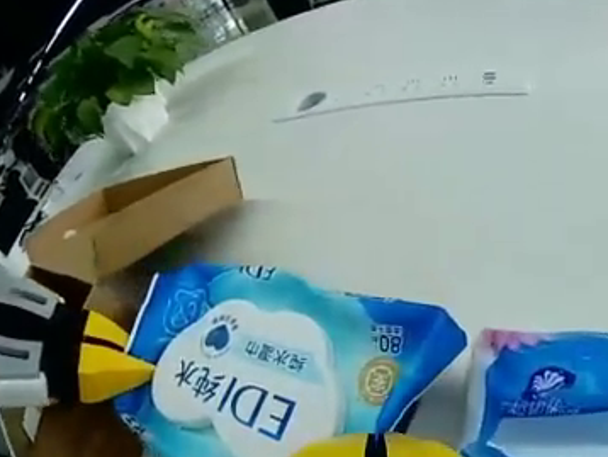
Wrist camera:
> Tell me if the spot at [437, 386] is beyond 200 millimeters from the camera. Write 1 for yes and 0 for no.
0
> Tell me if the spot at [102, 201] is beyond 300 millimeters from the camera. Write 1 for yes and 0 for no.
1
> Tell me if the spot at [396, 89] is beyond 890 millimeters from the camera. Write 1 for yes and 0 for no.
0
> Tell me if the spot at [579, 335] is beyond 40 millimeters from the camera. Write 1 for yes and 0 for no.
1
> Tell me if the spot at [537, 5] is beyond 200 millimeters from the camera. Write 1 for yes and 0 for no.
1
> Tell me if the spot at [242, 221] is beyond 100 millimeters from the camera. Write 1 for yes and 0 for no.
1
